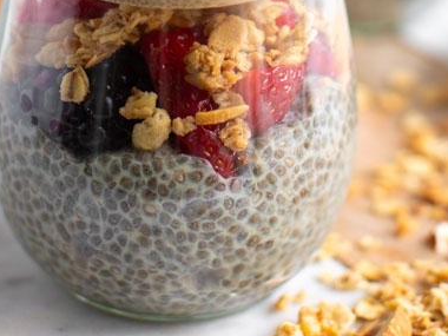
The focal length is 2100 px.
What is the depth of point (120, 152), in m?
0.434
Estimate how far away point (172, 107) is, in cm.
43.2
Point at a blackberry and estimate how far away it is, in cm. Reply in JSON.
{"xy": [90, 112], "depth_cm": 43.4}
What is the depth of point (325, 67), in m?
0.454
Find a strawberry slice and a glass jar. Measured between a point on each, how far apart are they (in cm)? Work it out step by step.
Strawberry slice: at (184, 94), depth: about 43.1 cm
Glass jar: at (169, 64), depth: about 43.1 cm
Difference in the image plane: about 0.7 cm
Depth difference = 43.1 - 43.1 = 0.0 cm
Straight-line distance = sqrt(difference in the image plane^2 + depth difference^2) = sqrt(0.7^2 + 0.0^2) = 0.7 cm
